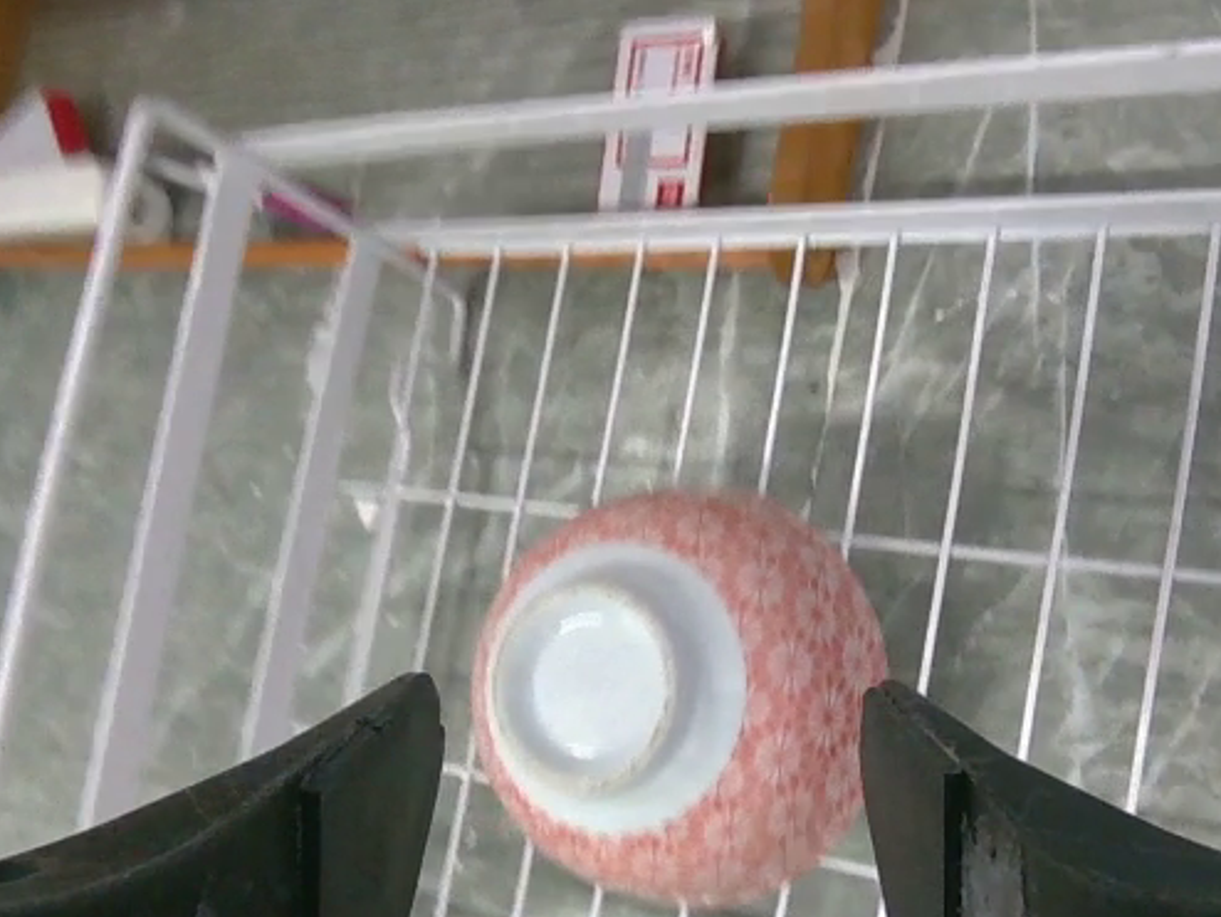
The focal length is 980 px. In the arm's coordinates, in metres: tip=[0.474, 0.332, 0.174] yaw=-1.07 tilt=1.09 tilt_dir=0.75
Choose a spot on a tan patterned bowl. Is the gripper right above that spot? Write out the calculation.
Tan patterned bowl: at (680, 651)
Spot straight below the gripper: (823, 705)
Error right in the image: about -0.026 m
Error up in the image: about 0.012 m
Image right, in the arm's axes = (cos(yaw), sin(yaw)) = (cos(-1.07), sin(-1.07)) = (0.480, -0.877)
Image up, in the arm's axes = (-sin(yaw), cos(yaw)) = (0.877, 0.480)
Move = error right * image right + error up * image up = -0.026 * (0.480, -0.877) + 0.012 * (0.877, 0.480) = (-0.002, 0.029) m
Goal = tip + move = (0.474, 0.332) + (-0.002, 0.029) = (0.472, 0.361) m
Distance to move = sqrt((-0.002)^2 + 0.029^2) = 0.029 m
Lined up (within 0.02 m)? 0.029 >= 0.02, so no
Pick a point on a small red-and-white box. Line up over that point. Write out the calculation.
Small red-and-white box: at (663, 55)
Spot straight below the gripper: (823, 705)
Error right in the image: about -0.065 m
Error up in the image: about 0.218 m
Image right, in the arm's axes = (cos(yaw), sin(yaw)) = (cos(-1.07), sin(-1.07)) = (0.480, -0.877)
Image up, in the arm's axes = (-sin(yaw), cos(yaw)) = (0.877, 0.480)
Move = error right * image right + error up * image up = -0.065 * (0.480, -0.877) + 0.218 * (0.877, 0.480) = (0.160, 0.162) m
Goal = tip + move = (0.474, 0.332) + (0.160, 0.162) = (0.634, 0.494) m
Distance to move = sqrt(0.160^2 + 0.162^2) = 0.228 m
Already lined up (within 0.02 m)? 0.228 >= 0.02, so no
